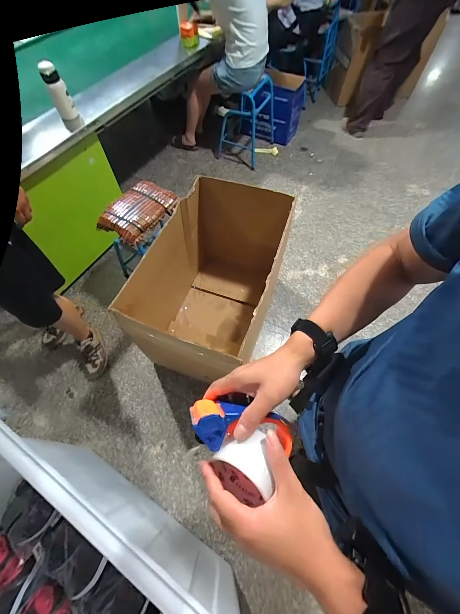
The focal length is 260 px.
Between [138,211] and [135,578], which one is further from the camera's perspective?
[138,211]

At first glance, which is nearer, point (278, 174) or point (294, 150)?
point (278, 174)

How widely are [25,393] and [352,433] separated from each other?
159.2cm

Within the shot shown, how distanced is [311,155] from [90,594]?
3007 mm

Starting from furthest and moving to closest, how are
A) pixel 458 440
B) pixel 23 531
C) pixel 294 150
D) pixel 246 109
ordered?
pixel 294 150
pixel 246 109
pixel 23 531
pixel 458 440

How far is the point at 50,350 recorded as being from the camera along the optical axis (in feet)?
4.661

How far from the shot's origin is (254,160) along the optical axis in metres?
2.103

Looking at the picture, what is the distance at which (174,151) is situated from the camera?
2.090 meters

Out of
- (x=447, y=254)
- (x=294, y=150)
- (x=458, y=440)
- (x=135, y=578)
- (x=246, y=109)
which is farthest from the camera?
(x=294, y=150)

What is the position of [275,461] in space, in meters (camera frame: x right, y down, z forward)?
(0.051, 0.176, 0.295)

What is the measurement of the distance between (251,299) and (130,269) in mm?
749

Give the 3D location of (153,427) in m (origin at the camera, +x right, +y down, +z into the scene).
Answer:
(-0.370, 0.578, 1.252)

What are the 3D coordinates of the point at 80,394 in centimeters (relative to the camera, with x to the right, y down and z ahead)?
(-76.7, 44.9, 133.3)

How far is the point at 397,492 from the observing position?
0.246 m

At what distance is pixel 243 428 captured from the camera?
12.37 inches

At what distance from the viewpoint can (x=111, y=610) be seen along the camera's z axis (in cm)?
77.5

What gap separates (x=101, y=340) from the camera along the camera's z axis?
1427 millimetres

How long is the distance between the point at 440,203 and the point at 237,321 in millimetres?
1210

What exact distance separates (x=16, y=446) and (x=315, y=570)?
2.425ft

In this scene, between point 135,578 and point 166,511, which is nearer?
point 135,578

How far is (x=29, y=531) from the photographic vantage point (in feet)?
2.759

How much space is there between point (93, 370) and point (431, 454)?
1381 mm

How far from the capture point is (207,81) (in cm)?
146.9
